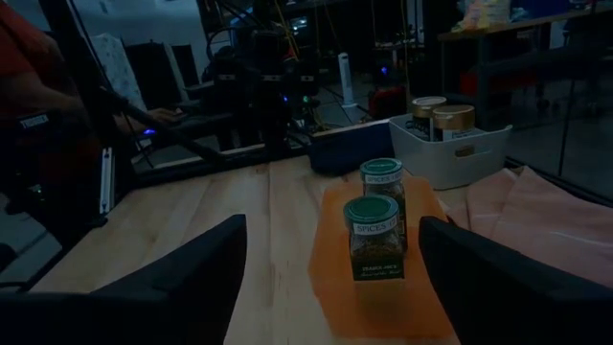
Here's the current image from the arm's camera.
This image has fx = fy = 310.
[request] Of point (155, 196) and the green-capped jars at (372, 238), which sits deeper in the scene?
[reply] Point (155, 196)
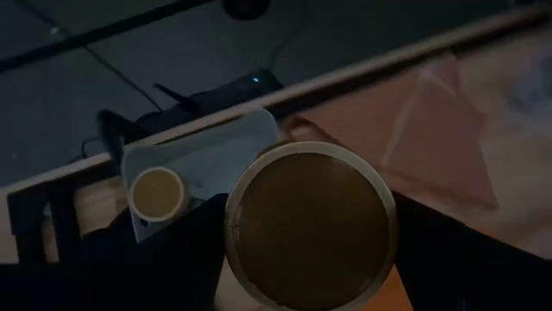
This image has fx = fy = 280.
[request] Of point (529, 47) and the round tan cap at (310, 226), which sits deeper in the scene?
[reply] Point (529, 47)
